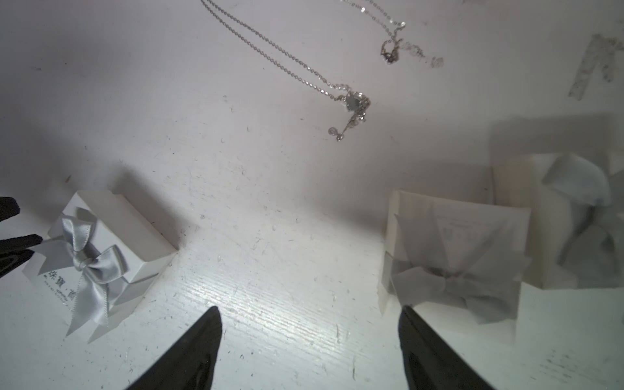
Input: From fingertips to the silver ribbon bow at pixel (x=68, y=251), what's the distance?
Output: 18.3 cm
